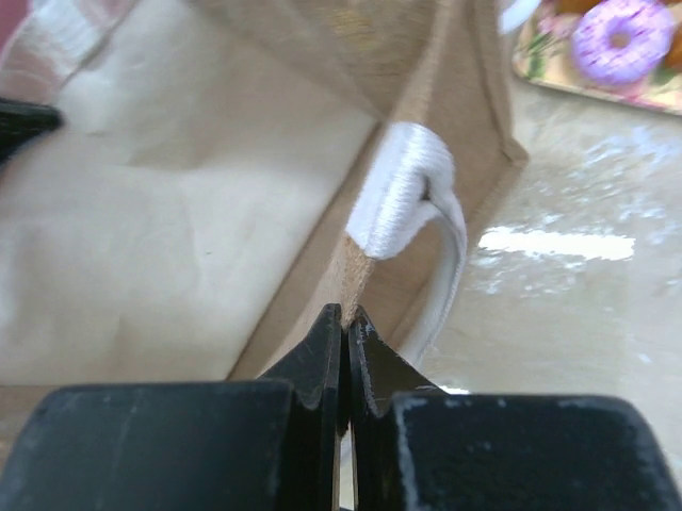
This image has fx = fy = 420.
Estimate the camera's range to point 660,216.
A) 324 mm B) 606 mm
A
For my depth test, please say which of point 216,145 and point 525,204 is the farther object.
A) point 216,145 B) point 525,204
B
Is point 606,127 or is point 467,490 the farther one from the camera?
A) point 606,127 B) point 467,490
A
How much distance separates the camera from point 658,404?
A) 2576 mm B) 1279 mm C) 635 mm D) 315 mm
D
